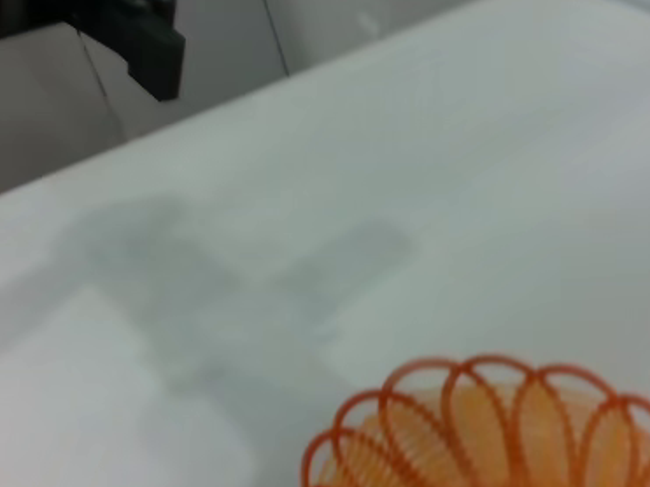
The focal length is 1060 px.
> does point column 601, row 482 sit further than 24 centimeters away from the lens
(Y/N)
Y.
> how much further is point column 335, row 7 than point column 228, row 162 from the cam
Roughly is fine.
About 100 centimeters.
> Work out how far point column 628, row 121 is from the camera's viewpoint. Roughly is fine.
About 65 centimeters.
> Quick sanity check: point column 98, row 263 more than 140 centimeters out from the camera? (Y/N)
N.
